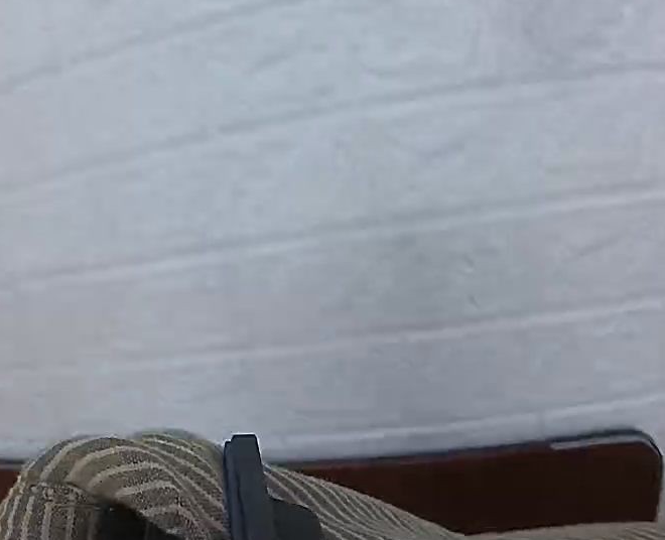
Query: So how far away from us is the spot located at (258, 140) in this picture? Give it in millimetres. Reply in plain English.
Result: Depth: 403 millimetres.
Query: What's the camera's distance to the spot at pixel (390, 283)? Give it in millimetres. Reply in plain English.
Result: Depth: 413 millimetres.
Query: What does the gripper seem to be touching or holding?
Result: Striped fabric
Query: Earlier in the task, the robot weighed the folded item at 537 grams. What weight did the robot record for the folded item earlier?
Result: The robot recorded a weight of 537 grams.
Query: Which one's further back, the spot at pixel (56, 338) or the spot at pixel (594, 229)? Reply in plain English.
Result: It would be the spot at pixel (56, 338).
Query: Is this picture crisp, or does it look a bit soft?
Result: The picture looks soft and slightly blurry, with little fine detail.
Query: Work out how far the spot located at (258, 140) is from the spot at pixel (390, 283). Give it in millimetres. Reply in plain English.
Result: Somewhere around 128 millimetres.
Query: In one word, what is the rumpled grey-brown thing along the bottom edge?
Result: Cloth
